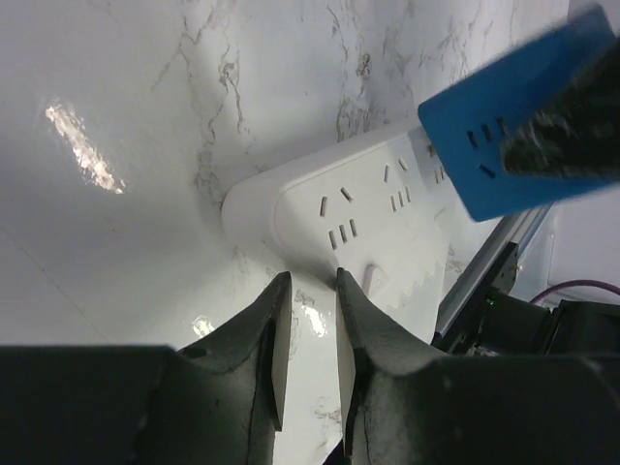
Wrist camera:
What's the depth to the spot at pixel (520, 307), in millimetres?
It's about 382 millimetres away.
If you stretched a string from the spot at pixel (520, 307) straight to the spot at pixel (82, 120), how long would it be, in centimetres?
I'd say 40.3 centimetres.
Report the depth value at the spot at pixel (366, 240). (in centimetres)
That's 16.2 centimetres.
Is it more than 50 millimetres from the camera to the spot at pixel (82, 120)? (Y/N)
Y.
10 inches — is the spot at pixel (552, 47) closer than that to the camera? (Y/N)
Y.
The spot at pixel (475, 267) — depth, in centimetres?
Around 39.3 centimetres.
